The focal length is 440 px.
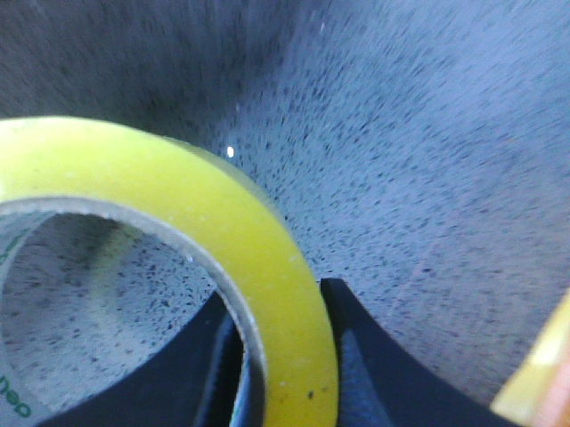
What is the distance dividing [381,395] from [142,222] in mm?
48

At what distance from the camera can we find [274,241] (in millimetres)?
83

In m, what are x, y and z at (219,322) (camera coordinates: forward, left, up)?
(0.087, 0.012, -0.024)

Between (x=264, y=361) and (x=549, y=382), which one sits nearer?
(x=264, y=361)

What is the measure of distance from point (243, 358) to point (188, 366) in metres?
0.021

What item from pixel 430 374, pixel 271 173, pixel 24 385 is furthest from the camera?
pixel 271 173

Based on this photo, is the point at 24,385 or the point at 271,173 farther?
the point at 271,173

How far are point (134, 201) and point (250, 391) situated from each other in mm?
42

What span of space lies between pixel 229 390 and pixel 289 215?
6.07 inches

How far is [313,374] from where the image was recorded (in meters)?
0.085

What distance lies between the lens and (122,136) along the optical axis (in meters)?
0.077

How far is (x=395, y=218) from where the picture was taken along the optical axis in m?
0.227

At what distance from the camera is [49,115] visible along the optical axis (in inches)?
8.46

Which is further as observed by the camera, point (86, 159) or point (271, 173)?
point (271, 173)

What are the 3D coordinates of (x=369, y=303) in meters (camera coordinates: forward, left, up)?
(0.212, -0.042, -0.049)

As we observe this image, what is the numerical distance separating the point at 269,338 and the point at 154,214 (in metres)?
0.031

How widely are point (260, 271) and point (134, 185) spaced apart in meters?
0.027

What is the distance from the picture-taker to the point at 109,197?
2.99 inches

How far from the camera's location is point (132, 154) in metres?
0.077

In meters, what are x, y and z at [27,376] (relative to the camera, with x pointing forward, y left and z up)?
(0.138, 0.080, -0.054)

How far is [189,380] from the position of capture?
0.067m

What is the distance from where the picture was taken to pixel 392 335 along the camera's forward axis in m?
0.217

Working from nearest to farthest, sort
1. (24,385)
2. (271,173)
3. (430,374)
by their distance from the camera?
(430,374)
(24,385)
(271,173)
